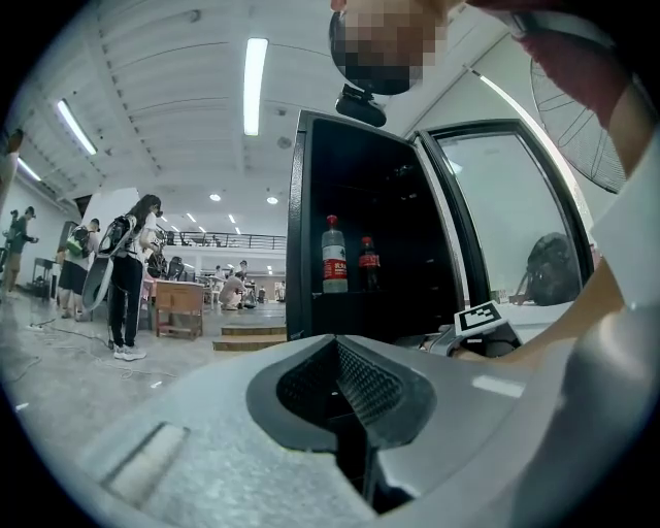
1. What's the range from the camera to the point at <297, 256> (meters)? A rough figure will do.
0.21 meters
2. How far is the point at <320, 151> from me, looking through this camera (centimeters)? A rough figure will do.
36 centimeters
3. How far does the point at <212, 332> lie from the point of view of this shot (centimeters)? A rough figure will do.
178 centimeters
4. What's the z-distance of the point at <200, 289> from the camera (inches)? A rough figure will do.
70 inches
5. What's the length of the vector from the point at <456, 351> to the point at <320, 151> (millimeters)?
490 millimeters
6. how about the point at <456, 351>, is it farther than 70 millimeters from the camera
yes
